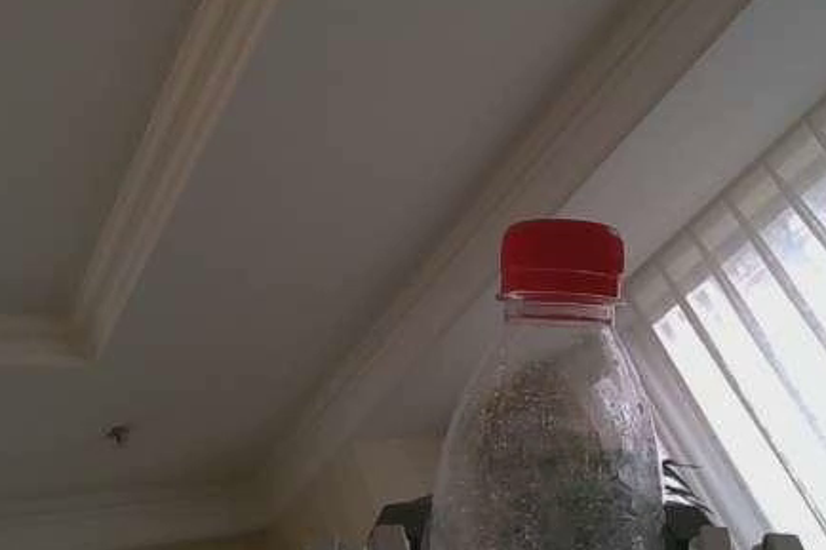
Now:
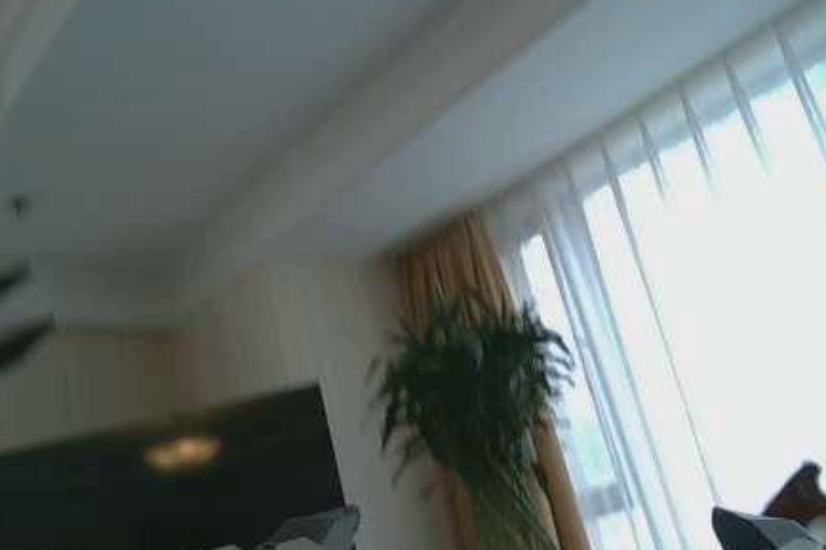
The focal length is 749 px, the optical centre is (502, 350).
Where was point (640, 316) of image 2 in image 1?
[740, 427]
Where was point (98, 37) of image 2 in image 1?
[182, 260]
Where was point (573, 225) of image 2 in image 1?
[649, 349]
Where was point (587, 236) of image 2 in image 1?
[665, 357]
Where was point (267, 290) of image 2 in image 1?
[359, 470]
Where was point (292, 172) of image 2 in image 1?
[367, 350]
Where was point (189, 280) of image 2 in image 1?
[280, 474]
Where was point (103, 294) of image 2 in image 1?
[200, 502]
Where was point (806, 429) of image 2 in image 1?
out of view
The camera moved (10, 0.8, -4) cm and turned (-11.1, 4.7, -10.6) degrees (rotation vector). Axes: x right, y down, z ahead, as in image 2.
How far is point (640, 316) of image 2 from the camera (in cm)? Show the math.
Same point in image 1: (740, 427)
Lens distortion: small
Corrected for the turn = (740, 427) rotated by (11.1, -4.7, 10.6) degrees = (668, 318)
Shift in x = 668 - 640 = 28 px
Pixels from centre = 668 - 502 = 166 px
Depth = (focal length × move right - pixels from centre × move ahead) / shift = (749 × 10 - 166 × (-4)) / 28 = (7490 - (-664)) / 28 = 8154 / 28 = 291.2 cm
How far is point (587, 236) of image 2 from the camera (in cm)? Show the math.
Same point in image 1: (665, 357)
Lens distortion: small
Corrected for the turn = (665, 357) rotated by (11.1, -4.7, 10.6) degrees = (613, 237)
Shift in x = 613 - 587 = 26 px
Pixels from centre = 613 - 502 = 111 px
Depth = (focal length × move right - pixels from centre × move ahead) / shift = (749 × 10 - 111 × (-4)) / 26 = (7490 - (-444)) / 26 = 7934 / 26 = 305.2 cm
